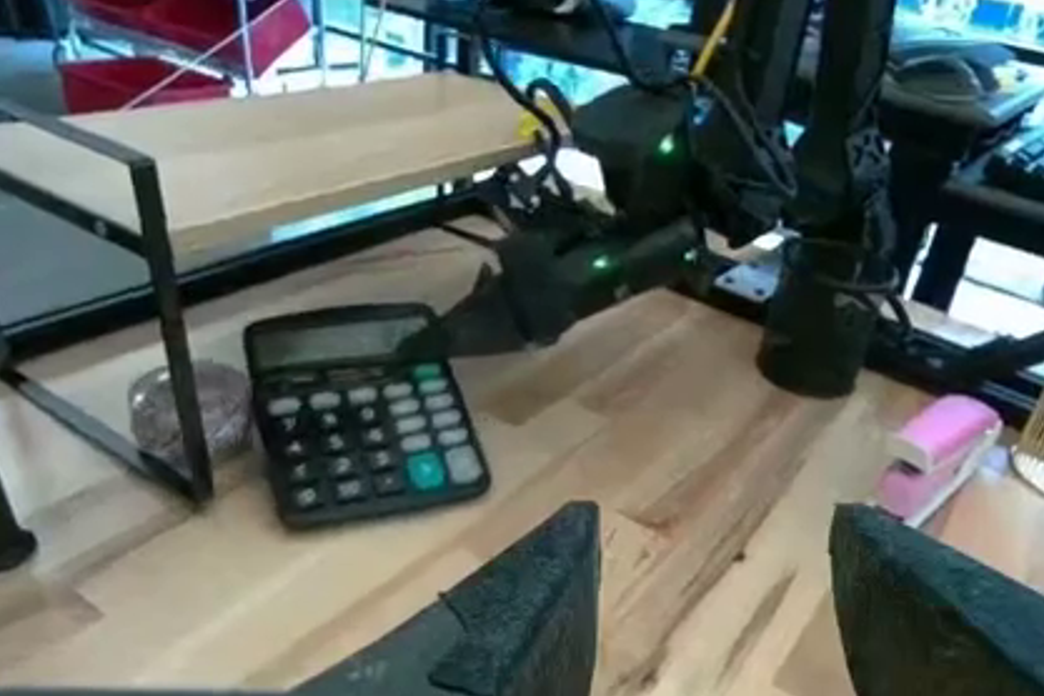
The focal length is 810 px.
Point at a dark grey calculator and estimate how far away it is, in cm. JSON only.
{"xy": [366, 429], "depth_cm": 48.4}
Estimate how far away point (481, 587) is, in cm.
7.9
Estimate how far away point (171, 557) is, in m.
0.413
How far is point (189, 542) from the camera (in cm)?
42.3
